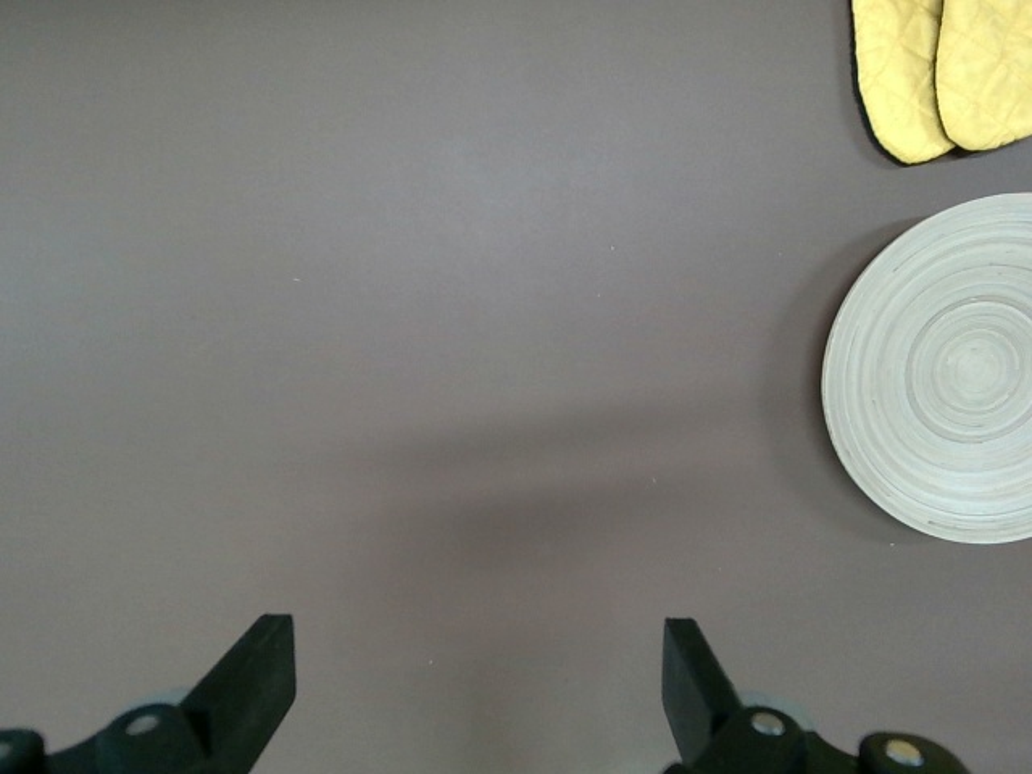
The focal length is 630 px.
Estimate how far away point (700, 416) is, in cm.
56.4
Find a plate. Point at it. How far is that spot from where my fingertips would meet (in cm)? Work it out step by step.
Where the fingertips would meet: pixel (481, 630), depth ≈ 16.4 cm
Plate: pixel (926, 382), depth ≈ 54.2 cm
Ahead = object depth - fingertip depth = 54.2 - 16.4 = 37.8 cm
Right of the fingertips ≈ 36.5 cm
Down from the fingertips ≈ -7.2 cm
Distance = sqrt(ahead^2 + right^2 + down^2) = sqrt(37.8^2 + 36.5^2 + (-7.2)^2) = 53.0 cm
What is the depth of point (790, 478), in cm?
57.3
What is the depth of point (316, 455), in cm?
57.4
